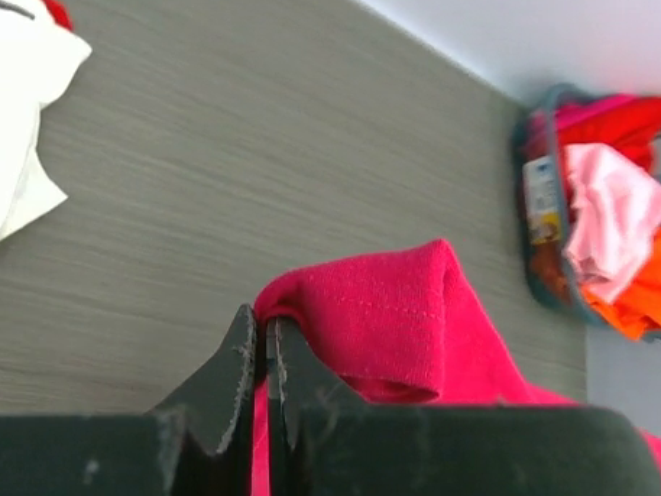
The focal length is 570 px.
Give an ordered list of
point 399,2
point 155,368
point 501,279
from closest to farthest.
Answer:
point 155,368 → point 399,2 → point 501,279

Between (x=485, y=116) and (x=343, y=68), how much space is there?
0.903ft

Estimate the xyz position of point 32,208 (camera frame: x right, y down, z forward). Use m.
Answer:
(-0.243, -0.032, 0.442)

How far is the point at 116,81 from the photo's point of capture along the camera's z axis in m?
0.531

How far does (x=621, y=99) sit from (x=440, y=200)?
0.378 m

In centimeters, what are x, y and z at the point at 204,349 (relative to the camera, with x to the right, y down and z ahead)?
(-12.1, 9.7, 53.8)

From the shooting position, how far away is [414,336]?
0.128 m

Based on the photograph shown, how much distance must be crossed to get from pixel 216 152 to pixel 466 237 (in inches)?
15.18

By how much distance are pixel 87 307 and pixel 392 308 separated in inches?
16.39

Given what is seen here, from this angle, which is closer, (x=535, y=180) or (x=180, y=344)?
(x=180, y=344)

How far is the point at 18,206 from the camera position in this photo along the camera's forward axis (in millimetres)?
430

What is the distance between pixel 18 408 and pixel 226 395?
430 mm

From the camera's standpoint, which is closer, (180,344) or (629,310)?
(180,344)

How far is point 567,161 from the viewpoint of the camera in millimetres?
868

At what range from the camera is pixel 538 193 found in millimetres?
853

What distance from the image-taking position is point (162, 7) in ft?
1.896

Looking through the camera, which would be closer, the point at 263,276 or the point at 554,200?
the point at 263,276

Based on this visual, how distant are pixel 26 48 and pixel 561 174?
0.691 metres

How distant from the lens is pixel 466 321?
0.162 meters

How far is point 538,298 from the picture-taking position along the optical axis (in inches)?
34.61

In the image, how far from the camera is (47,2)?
492 mm

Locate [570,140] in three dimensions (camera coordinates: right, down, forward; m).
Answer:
(0.365, -0.164, 0.898)

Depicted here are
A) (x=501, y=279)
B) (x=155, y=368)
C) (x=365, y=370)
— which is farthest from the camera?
(x=501, y=279)
